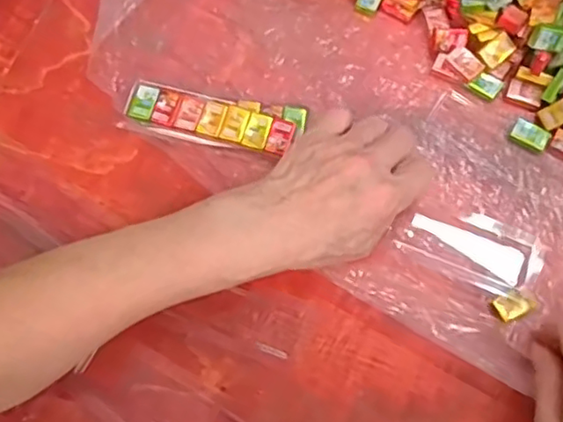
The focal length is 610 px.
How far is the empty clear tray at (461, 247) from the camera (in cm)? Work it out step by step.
Opposite edges: (403, 220), (538, 277)
Real size ≈ 9.9 cm
Apparent size = √((538 - 403)² + (277 - 220)²) = 147 px
Depth = focal length × real size / apparent size = 610 × 9.9 / 147 = 41.1 cm
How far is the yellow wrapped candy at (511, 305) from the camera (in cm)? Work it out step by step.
Opposite edges: (495, 313), (533, 295)
Real size ≈ 2.7 cm
Apparent size = √((533 - 495)² + (313 - 295)²) = 42 px
Depth = focal length × real size / apparent size = 610 × 2.7 / 42 = 39.2 cm
